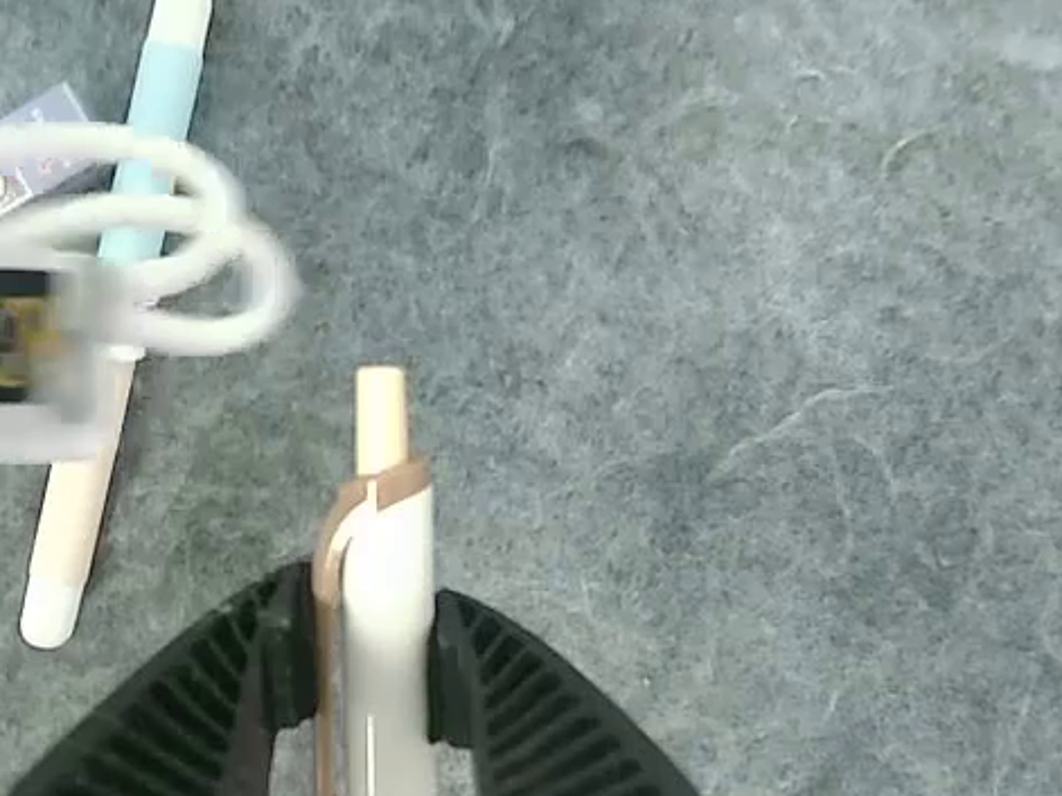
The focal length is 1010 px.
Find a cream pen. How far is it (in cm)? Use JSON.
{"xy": [379, 675], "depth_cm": 12.5}
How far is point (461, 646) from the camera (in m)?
0.12
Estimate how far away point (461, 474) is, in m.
0.23
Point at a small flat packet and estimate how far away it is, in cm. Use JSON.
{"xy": [43, 170], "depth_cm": 21.5}
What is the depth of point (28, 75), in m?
0.22
